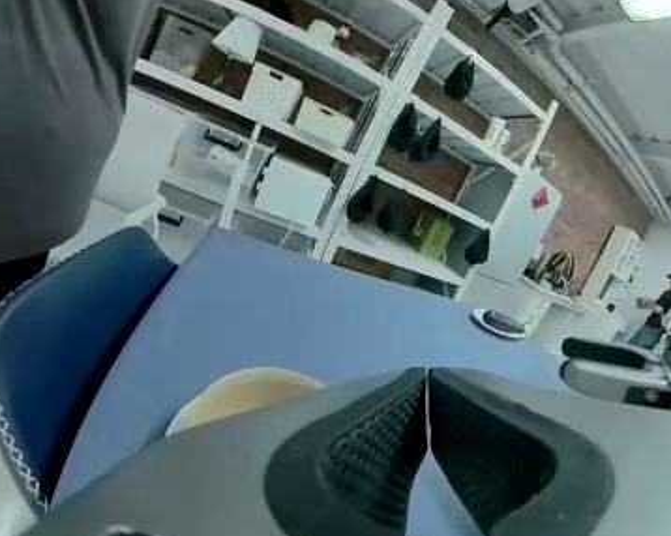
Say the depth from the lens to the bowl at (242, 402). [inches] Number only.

8.4

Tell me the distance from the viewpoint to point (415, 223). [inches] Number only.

82.6

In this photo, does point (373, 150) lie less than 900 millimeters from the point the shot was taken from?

nope

